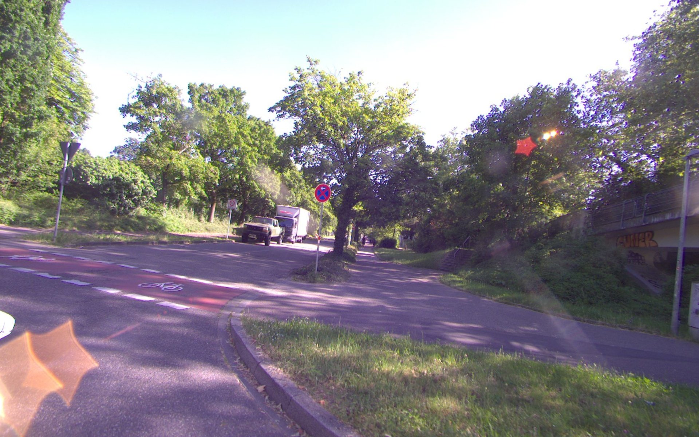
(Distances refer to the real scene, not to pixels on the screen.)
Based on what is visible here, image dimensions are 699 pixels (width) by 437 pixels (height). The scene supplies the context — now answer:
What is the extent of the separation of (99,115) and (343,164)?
23169mm

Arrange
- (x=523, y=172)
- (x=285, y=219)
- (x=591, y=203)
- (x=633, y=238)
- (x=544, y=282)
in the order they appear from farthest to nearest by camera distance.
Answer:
(x=285, y=219)
(x=591, y=203)
(x=523, y=172)
(x=633, y=238)
(x=544, y=282)

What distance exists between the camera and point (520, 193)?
21200 mm

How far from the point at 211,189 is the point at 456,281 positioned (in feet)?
83.8

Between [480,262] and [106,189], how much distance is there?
865 inches

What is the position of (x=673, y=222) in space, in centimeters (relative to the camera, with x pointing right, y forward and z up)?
(1308, 1458, 21)

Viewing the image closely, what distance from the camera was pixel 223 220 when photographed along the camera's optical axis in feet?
123

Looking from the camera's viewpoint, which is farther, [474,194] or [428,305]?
[474,194]

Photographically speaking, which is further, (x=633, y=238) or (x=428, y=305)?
(x=633, y=238)

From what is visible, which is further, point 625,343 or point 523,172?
point 523,172

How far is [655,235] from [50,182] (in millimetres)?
28797

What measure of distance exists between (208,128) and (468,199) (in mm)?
19269

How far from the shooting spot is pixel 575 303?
12163 millimetres

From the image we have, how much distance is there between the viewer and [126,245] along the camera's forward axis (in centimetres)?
1414

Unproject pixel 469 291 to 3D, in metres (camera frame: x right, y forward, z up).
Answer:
(4.22, 12.80, -2.16)

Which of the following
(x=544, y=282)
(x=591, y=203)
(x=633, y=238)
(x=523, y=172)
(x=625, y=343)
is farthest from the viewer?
(x=591, y=203)

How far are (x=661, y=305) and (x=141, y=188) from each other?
25.6 metres

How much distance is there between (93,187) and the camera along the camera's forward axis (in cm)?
1961

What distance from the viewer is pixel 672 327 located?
9058 millimetres

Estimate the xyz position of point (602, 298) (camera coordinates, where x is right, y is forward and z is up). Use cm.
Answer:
(850, 1214, -228)

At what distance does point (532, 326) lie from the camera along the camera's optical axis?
8.29m

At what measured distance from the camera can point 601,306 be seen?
11.8m

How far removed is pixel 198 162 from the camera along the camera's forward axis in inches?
1007
